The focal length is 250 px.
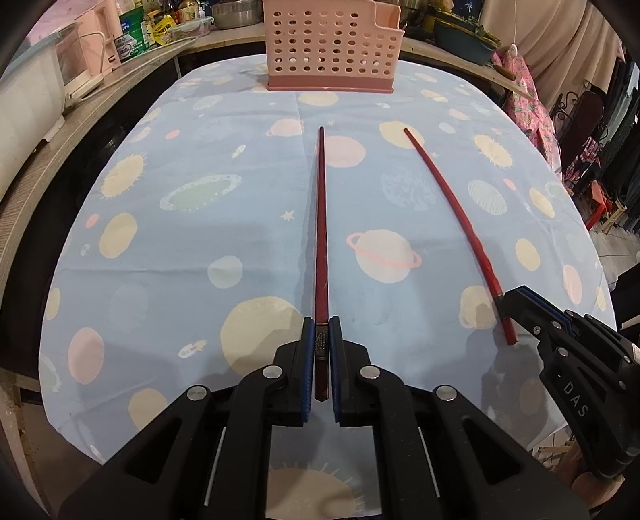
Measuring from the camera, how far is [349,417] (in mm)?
63

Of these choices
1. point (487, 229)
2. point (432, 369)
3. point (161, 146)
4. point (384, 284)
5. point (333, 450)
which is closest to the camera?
point (333, 450)

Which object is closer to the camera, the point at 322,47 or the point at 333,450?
the point at 333,450

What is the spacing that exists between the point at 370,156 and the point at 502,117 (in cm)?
36.8

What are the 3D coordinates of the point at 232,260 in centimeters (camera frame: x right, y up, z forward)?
(-5.9, 0.0, 15.9)

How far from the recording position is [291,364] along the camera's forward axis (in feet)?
0.272

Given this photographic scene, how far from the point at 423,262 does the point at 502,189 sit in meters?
0.156

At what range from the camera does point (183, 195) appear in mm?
185

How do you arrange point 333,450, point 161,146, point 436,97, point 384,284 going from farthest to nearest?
point 436,97 → point 161,146 → point 384,284 → point 333,450

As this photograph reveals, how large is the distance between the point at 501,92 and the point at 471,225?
890mm

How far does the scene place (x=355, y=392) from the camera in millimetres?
70

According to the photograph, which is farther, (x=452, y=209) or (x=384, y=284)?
(x=452, y=209)

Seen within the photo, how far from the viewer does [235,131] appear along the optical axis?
0.230m

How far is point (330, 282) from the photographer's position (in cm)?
15.4

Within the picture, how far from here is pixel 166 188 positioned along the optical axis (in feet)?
0.623

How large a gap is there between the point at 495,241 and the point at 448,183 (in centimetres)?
7.0

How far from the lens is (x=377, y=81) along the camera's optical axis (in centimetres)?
28.1

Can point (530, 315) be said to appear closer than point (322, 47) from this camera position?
Yes

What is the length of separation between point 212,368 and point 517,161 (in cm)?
41.2

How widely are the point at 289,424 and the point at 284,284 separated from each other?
9.6cm

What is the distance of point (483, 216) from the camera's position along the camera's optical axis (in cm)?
19.0

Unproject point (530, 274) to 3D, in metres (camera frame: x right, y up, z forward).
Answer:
(0.188, -0.013, 0.162)

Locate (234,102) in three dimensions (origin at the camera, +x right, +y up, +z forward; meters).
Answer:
(-0.113, 0.207, 0.265)
